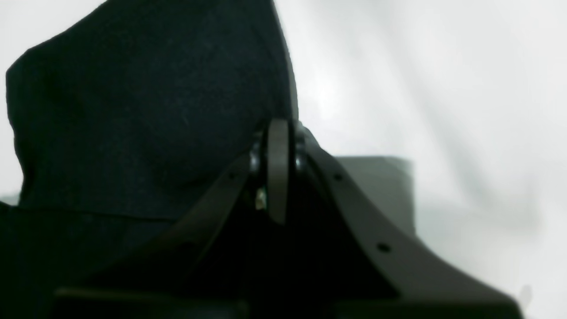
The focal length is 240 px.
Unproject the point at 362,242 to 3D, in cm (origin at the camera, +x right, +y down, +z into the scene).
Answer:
(1.9, 2.0, 5.9)

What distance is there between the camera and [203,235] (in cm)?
6.1

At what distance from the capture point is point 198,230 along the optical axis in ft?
0.206

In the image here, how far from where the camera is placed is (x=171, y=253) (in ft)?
0.180

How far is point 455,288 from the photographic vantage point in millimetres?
47

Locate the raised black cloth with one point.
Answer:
(133, 110)

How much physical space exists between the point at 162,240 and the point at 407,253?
58 mm

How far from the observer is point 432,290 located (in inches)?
1.82

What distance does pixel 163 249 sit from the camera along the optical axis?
56 mm

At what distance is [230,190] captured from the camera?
8.0 cm

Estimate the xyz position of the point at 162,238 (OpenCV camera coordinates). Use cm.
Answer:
(-3.0, 1.9, 6.0)

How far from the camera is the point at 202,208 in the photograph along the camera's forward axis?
7.2 cm
